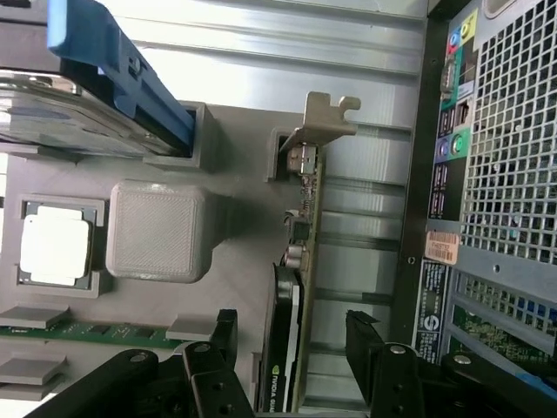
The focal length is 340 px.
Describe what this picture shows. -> A black gripper reaches toward a graphics card standing upright in a grey tray that also holds other computer parts, with a metal computer case to the right.
Ranking the surface at x=144, y=153 and the surface at x=173, y=113 by distance from the camera, which comes out farther? -> The surface at x=144, y=153.
If I'm looking through this camera, how far away is the thin black gpu card @ x=285, y=365? No need to be exact. -> About 16 cm.
How much distance separates the camera from the surface at x=419, y=161? No need to be exact. -> About 23 cm.
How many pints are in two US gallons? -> There are 16 pints in two US gallons.
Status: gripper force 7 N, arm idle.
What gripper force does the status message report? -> The reported gripper force is 7 N.
